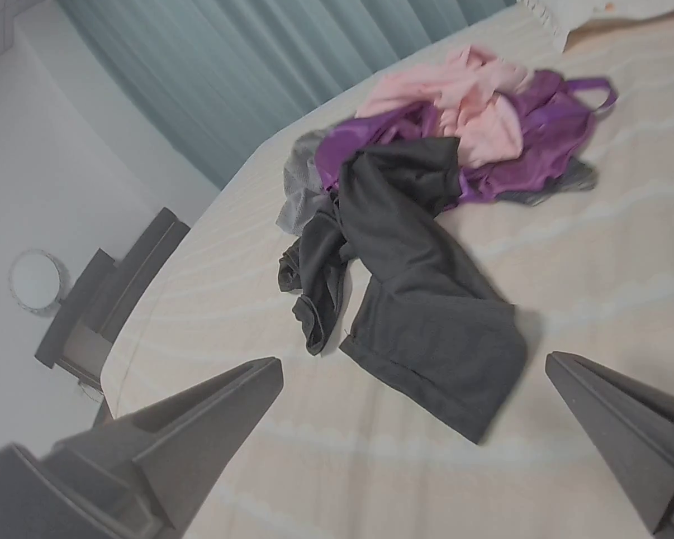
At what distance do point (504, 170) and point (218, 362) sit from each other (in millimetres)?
436

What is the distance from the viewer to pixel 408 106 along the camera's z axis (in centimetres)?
27.3

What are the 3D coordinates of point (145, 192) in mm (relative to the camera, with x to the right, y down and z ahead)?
(-1735, -601, 2376)

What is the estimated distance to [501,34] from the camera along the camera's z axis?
497 millimetres

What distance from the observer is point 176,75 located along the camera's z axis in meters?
1.78

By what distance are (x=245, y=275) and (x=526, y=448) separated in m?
0.49

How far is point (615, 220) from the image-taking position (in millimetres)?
145

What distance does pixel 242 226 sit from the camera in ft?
2.42

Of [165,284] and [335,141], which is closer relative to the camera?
[335,141]

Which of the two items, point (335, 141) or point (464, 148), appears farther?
point (335, 141)

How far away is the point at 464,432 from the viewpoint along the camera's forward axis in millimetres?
156

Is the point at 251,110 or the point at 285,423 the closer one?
the point at 285,423

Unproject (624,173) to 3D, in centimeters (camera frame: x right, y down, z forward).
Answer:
(22.9, -7.0, 15.1)

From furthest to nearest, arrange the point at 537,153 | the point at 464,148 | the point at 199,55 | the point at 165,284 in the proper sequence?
the point at 199,55
the point at 165,284
the point at 464,148
the point at 537,153

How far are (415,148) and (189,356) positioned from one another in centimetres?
49.1

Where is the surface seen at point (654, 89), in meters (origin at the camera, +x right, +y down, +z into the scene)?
(0.328, -0.180, 0.146)

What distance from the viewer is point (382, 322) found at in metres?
0.24

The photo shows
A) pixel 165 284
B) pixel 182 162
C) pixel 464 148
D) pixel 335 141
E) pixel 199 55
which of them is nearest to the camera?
pixel 464 148

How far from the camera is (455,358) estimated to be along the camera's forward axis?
18.1cm

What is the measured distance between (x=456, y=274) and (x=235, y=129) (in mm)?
2291

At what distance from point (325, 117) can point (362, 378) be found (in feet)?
3.28

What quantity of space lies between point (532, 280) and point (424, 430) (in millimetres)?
128

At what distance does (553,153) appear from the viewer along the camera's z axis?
0.20 m
